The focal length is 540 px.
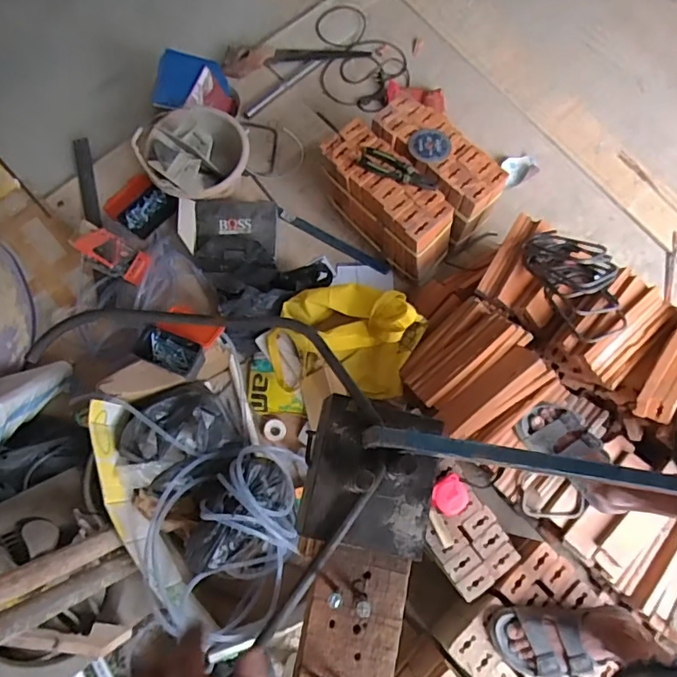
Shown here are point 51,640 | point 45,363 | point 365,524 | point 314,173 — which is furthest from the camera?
point 314,173

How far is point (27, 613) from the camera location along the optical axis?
0.798m

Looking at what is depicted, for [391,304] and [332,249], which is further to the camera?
[332,249]

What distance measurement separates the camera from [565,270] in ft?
3.607

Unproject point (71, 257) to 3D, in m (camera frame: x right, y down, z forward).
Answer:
(-0.691, -0.209, 1.388)

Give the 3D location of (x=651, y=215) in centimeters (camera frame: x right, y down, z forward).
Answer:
(86.0, -33.7, 147.4)

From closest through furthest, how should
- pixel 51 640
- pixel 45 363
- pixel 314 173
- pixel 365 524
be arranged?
pixel 365 524, pixel 51 640, pixel 45 363, pixel 314 173

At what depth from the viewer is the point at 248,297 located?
4.011 ft

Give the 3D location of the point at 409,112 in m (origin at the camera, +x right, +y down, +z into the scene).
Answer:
(0.173, -0.548, 1.302)

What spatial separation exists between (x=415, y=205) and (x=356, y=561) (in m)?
1.002

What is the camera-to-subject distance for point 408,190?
1230 millimetres

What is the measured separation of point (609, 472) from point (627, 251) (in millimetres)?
1308

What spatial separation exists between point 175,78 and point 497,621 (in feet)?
4.760

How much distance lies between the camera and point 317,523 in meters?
0.336

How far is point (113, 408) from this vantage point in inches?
43.56

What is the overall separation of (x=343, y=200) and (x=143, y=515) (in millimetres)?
855

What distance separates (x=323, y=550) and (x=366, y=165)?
3.504 ft

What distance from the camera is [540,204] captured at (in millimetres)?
1486

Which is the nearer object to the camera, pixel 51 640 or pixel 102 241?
pixel 51 640

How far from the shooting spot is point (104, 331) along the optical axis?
51.31 inches

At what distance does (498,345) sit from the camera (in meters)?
1.077

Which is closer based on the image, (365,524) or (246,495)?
(365,524)

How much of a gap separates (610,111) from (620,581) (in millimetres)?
1274
